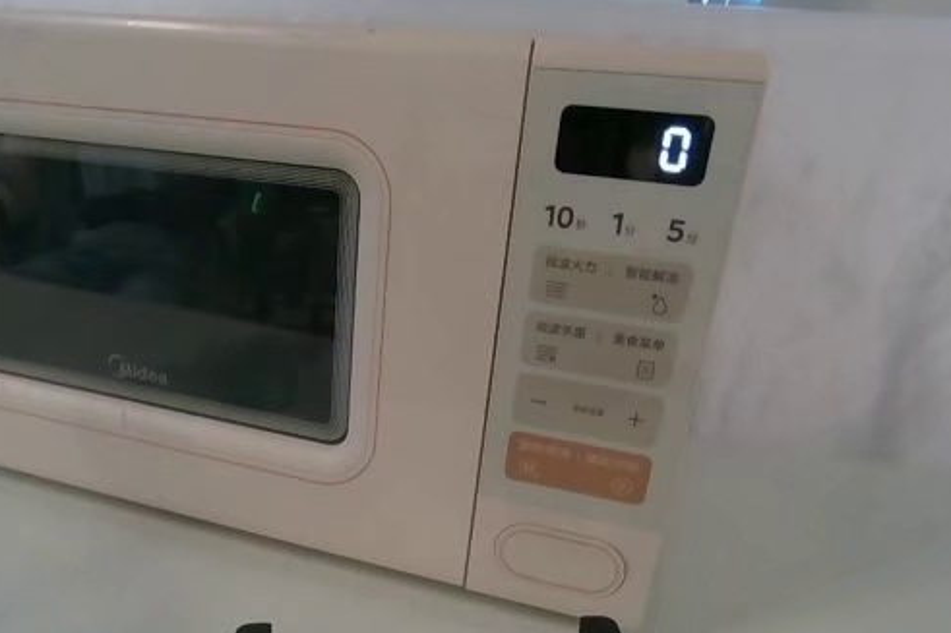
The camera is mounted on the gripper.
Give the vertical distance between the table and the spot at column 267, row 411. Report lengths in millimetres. about 79mm
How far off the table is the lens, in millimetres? about 235mm
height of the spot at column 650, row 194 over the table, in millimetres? about 201mm
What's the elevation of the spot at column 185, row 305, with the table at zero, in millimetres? about 125mm
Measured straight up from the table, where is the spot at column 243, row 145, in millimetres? about 201mm
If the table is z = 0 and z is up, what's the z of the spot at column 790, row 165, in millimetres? about 192mm
